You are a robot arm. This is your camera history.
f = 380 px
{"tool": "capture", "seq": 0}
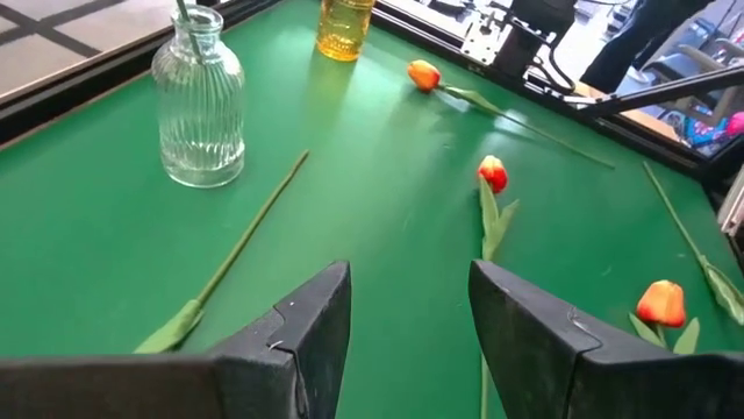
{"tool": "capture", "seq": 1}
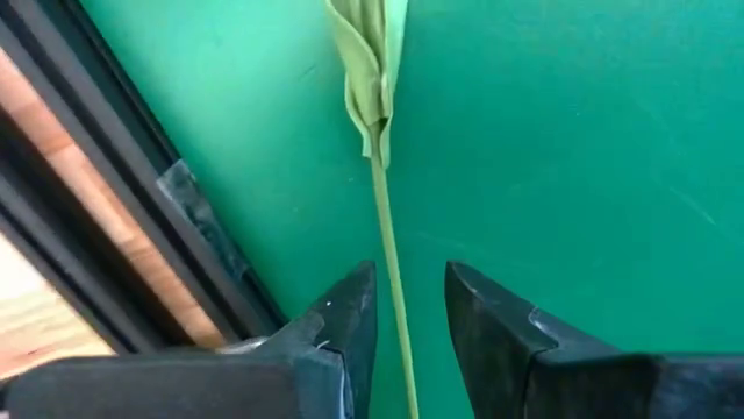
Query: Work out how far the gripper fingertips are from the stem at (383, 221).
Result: Approx. 2.1 in
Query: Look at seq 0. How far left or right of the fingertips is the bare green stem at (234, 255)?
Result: Left 4.6 in
